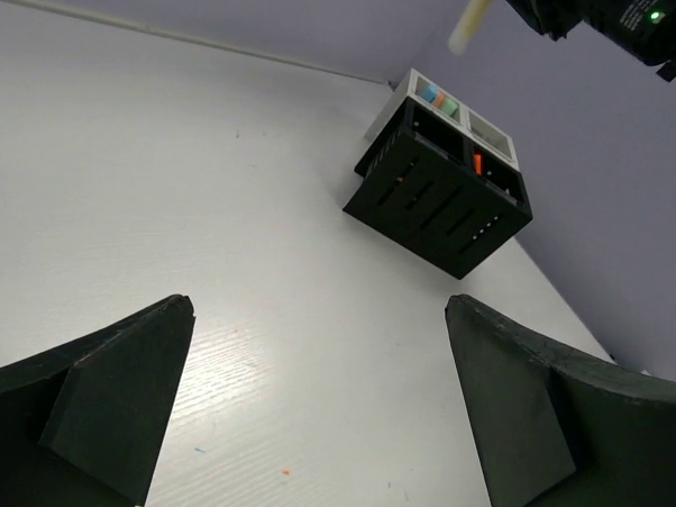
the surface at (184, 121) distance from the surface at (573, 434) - 50.8 cm
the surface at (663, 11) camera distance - 33.6 cm
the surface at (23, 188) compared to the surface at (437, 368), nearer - the surface at (23, 188)
